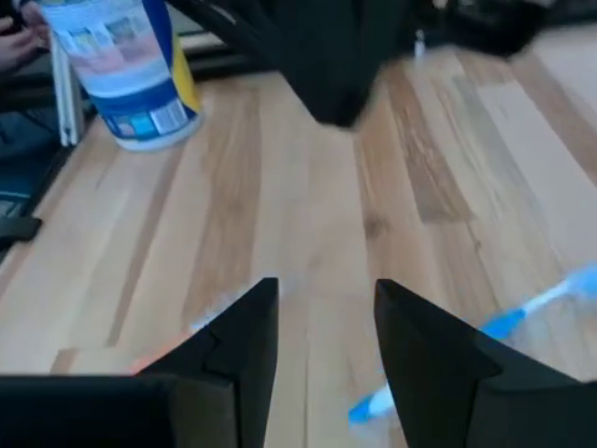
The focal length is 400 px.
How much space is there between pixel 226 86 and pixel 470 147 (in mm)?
308

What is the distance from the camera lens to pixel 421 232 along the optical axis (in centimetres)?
30.4

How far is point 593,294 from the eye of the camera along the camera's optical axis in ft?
0.819

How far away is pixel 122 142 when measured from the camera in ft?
1.438

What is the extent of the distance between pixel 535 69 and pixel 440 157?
0.180 meters

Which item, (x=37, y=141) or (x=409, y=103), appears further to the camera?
(x=37, y=141)

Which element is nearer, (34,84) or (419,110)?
(419,110)

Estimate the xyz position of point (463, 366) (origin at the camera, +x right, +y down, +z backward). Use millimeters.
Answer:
(25, 22, -62)

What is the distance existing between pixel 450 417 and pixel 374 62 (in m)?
0.068

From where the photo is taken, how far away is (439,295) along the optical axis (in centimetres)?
26.5

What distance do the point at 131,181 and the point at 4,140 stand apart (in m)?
0.888

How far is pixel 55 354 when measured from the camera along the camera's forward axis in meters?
0.278

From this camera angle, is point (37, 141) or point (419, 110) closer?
point (419, 110)

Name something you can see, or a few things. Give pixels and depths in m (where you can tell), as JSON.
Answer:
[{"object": "large white round tub", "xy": [127, 62], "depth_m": 0.368}, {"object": "clear wrap", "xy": [217, 309]}]

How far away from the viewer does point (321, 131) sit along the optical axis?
0.415m

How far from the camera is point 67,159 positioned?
0.453m

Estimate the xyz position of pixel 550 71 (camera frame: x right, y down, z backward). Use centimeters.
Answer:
(26.4, -16.0, -42.6)

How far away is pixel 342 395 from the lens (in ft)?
0.756
